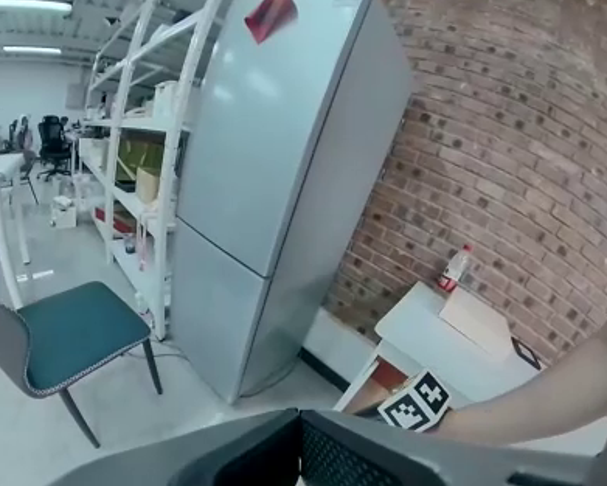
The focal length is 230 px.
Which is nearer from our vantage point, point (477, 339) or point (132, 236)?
point (477, 339)

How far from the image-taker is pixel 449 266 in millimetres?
850

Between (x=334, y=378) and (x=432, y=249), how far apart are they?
2.823 feet

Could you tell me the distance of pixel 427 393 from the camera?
0.862 ft

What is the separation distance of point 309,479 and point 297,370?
1.286 m

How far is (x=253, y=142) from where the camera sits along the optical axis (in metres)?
0.634

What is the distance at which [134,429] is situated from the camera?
585mm

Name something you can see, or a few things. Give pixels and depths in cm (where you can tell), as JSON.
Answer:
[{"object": "grey fridge", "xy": [275, 166], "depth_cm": 59.8}, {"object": "dark chair", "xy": [44, 322]}]

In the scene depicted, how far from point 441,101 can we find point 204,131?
94.2cm

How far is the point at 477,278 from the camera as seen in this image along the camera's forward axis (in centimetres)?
83.6

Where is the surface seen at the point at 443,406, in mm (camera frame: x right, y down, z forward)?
(203, 219, 250)

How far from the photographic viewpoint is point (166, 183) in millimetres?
834

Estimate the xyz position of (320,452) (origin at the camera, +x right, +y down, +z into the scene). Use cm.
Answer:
(0.7, 7.9, 6.7)

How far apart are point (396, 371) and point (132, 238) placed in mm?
1790

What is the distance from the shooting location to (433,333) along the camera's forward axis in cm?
55.9

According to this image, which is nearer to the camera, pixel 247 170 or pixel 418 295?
pixel 247 170

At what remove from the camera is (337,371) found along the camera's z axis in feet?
3.854

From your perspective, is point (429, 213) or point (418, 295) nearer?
point (418, 295)
